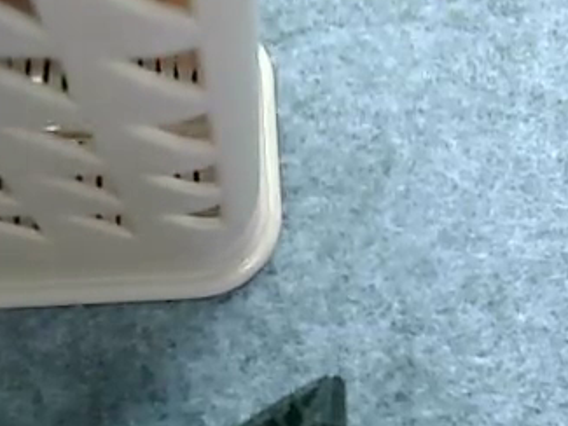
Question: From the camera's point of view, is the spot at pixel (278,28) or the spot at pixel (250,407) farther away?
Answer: the spot at pixel (278,28)

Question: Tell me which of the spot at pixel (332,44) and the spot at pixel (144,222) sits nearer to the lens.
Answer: the spot at pixel (144,222)

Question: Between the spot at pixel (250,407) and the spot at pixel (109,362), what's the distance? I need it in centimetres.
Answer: 3.0 centimetres

